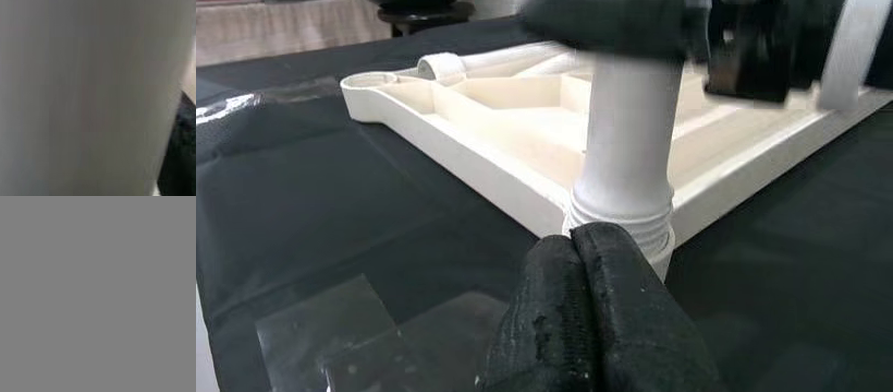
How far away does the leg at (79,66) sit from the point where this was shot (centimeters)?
It's 4.7cm away.
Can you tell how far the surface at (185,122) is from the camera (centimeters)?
Approximately 7.4cm.
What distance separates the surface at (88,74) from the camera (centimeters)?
Somewhere near 4.8cm.
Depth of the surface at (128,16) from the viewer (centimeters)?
It's 4.4cm away.
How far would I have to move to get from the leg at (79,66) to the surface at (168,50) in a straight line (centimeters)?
Around 1.5cm.
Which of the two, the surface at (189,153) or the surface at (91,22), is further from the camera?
the surface at (189,153)
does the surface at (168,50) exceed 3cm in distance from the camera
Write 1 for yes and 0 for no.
1
